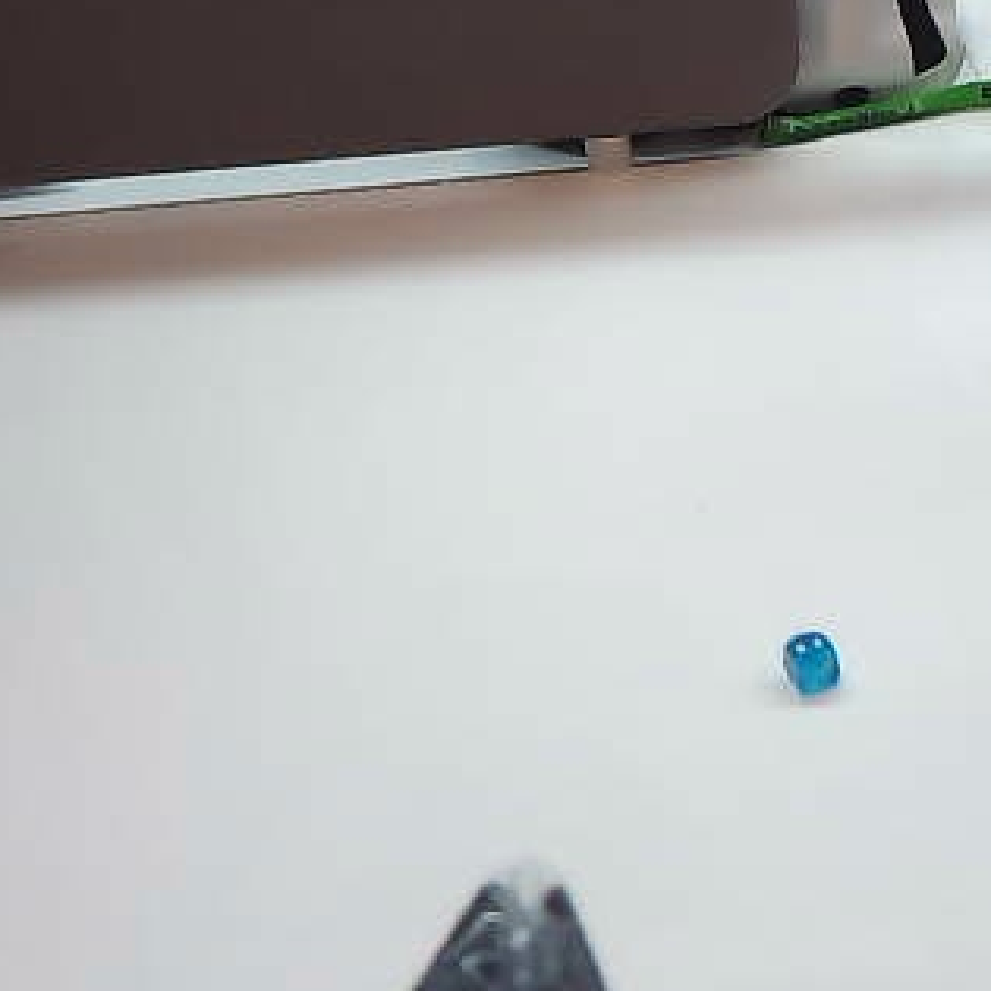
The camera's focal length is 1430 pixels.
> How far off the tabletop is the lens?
about 258 mm
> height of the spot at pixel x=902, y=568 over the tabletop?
about 0 mm
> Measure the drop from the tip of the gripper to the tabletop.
about 183 mm
